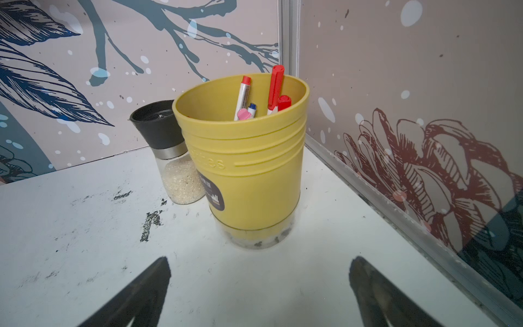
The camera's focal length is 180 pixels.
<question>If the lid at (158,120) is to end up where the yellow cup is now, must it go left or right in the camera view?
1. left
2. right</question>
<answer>2</answer>
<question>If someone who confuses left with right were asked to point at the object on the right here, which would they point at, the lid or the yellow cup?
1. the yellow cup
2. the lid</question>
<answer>2</answer>
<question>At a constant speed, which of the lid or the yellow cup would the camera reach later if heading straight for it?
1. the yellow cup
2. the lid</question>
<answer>2</answer>
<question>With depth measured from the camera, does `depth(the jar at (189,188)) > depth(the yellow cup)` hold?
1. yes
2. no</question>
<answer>1</answer>
